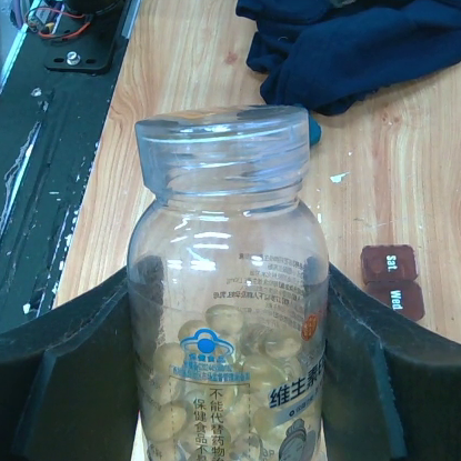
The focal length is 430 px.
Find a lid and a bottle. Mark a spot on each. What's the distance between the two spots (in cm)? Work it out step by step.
Lid: at (234, 150), depth ~ 8.3 cm
Bottle: at (227, 259), depth ~ 8.7 cm
Difference across the image ~ 2.1 cm
Depth difference = 8.7 - 8.3 = 0.4 cm
Distance = sqrt(difference across the image**2 + depth difference**2) = sqrt(2.1**2 + 0.4**2) = 2.1 cm
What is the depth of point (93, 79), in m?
0.446
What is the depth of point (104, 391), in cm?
9.3
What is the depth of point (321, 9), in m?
0.410
